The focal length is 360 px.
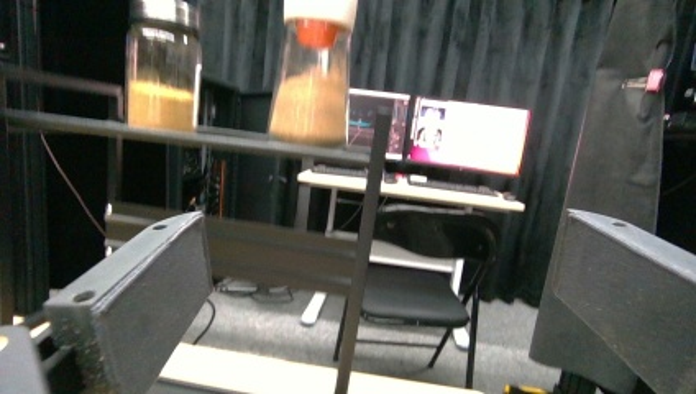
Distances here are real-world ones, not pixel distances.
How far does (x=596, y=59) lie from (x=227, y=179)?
2273mm

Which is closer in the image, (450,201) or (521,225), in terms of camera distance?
(450,201)

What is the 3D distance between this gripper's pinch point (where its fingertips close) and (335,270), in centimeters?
19.4

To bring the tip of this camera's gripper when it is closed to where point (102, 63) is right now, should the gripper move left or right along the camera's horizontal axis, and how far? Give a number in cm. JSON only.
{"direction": "left", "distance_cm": 93.4}

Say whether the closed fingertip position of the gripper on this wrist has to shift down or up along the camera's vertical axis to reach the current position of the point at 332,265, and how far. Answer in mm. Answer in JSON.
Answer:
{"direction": "down", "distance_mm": 50}

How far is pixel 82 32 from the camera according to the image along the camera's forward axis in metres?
1.315

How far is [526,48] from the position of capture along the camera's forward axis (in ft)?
6.822

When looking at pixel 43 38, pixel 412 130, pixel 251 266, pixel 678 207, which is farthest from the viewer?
pixel 412 130

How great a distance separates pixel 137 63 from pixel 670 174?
132.3cm

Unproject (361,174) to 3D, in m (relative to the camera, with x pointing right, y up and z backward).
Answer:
(0.075, 0.120, -1.907)

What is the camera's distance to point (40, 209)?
1317 mm

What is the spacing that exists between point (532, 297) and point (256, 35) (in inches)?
93.26

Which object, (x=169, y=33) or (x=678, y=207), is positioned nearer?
(x=169, y=33)

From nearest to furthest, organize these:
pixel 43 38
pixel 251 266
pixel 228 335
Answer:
pixel 251 266 < pixel 43 38 < pixel 228 335

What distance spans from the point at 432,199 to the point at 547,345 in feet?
2.308

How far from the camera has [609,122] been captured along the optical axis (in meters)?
1.144

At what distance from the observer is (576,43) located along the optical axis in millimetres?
2049

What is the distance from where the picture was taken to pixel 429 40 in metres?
2.105

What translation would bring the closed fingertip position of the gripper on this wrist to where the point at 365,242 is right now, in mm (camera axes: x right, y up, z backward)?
(3, -23, -120)

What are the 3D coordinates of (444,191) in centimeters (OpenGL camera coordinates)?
(46.5, 2.9, -172.9)

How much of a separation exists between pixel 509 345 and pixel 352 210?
1.140m

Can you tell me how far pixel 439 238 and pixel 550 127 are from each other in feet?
5.096

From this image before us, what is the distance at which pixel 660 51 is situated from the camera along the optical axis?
38.13 inches

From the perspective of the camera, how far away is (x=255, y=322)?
178.5 cm

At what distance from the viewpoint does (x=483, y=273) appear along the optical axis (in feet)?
3.733

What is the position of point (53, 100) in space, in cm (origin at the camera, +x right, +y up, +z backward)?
(-112.5, 36.8, -135.4)

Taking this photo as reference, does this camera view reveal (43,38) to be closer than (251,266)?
No
